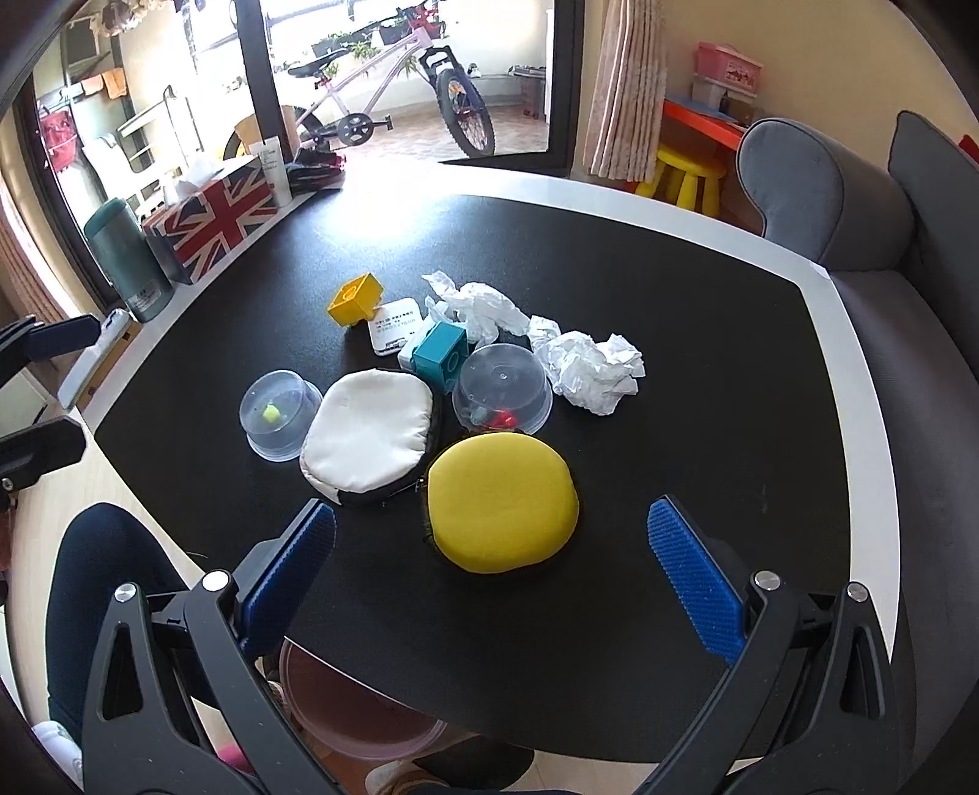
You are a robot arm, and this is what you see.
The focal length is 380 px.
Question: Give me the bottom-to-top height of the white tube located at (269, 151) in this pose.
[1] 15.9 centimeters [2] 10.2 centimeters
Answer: [2]

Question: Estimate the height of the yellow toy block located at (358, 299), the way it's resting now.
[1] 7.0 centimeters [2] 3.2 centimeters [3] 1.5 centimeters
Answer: [2]

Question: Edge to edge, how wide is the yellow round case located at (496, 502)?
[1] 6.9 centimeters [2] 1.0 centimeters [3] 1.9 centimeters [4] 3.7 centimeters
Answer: [1]

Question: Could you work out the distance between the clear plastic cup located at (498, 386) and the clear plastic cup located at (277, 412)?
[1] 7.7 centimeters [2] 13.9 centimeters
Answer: [2]

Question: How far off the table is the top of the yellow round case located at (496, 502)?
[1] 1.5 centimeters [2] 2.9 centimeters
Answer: [2]

